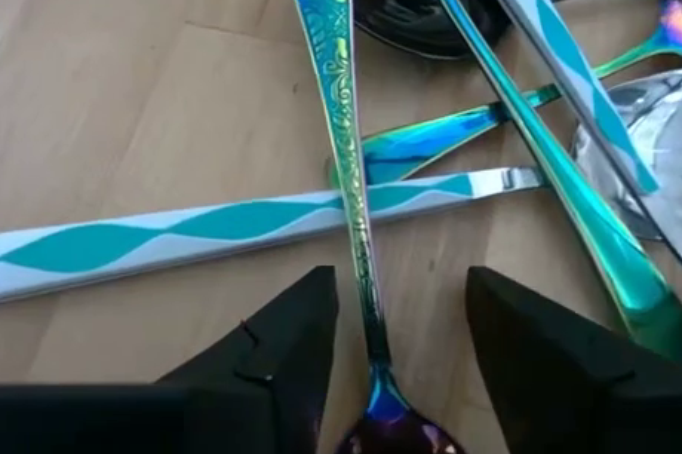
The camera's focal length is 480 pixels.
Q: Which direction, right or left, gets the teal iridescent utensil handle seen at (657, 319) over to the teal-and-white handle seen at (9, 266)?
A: left
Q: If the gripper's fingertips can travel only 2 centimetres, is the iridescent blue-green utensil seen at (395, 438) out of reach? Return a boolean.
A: True
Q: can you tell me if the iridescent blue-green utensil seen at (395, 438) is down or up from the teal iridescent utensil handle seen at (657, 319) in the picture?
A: down
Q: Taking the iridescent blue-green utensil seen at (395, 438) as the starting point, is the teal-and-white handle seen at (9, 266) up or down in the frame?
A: up
